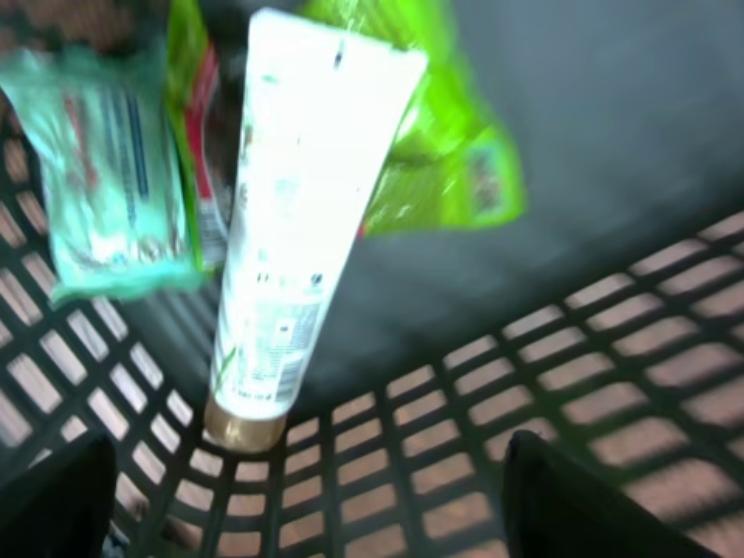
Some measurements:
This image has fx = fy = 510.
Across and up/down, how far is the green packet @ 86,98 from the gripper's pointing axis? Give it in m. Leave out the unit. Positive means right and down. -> -0.099, -0.046
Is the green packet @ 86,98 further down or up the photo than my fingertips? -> up
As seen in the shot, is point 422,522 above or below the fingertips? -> below
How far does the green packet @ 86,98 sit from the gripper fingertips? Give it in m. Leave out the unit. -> 0.205
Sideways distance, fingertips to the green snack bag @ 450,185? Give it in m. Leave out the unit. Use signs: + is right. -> +0.072
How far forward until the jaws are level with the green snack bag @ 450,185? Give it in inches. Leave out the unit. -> 6.7
